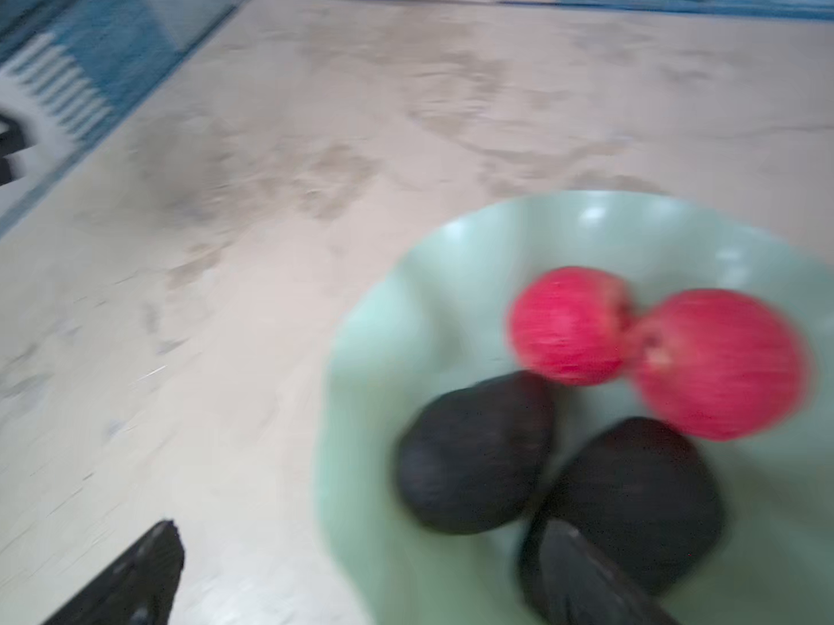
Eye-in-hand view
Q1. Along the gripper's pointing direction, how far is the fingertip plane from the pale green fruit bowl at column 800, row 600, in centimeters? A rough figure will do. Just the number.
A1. 2

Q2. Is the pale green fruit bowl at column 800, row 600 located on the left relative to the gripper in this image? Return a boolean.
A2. false

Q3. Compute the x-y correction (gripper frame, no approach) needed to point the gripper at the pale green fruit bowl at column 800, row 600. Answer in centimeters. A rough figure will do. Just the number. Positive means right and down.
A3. 16, 5

